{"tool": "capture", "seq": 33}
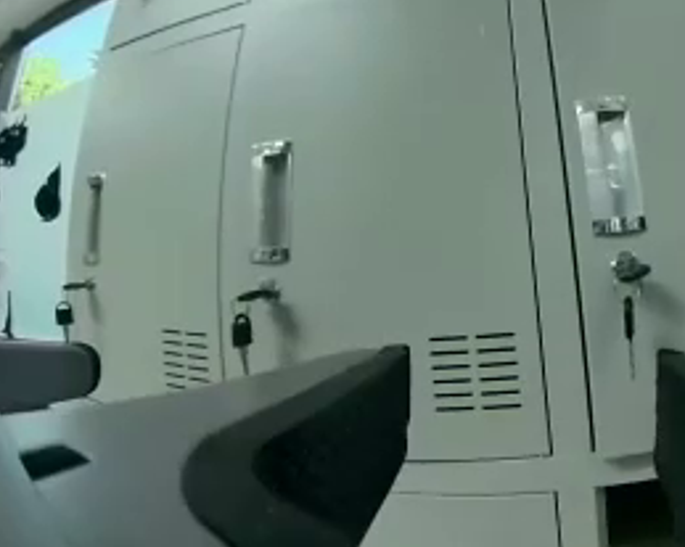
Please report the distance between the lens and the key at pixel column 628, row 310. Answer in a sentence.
I'd estimate 9.8 inches.
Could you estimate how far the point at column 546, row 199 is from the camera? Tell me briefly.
About 10.8 inches.
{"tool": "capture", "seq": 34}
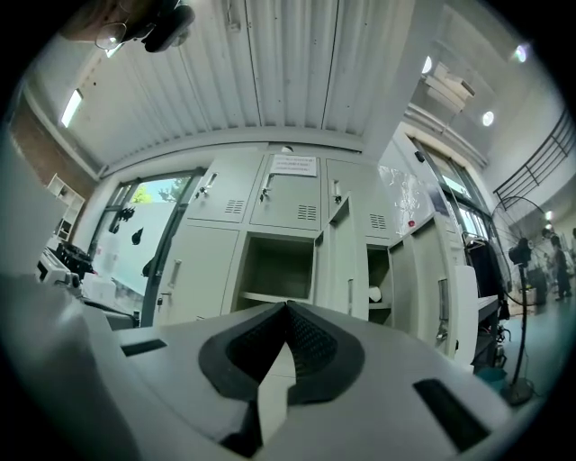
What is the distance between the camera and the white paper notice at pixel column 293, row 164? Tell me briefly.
24.1 inches from the camera.
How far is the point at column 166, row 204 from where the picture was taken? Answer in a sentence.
The depth is 58.8 inches.
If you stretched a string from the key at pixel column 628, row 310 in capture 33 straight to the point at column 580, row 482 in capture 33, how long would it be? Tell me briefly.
Best guess: 5.8 inches.
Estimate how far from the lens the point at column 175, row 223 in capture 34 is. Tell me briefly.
52.4 inches, roughly.
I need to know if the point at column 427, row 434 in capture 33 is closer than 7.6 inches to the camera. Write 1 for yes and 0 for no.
0
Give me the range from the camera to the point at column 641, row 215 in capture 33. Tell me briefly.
Maybe 9.4 inches.
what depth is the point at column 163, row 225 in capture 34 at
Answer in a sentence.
The camera is 53.4 inches from the point at column 163, row 225 in capture 34.
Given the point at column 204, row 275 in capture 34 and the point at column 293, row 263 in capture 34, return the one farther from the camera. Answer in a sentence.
The point at column 293, row 263 in capture 34 is further away.
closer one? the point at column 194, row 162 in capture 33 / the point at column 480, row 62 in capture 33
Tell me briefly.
The point at column 480, row 62 in capture 33, I think.
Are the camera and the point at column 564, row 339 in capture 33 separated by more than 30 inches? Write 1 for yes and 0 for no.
0
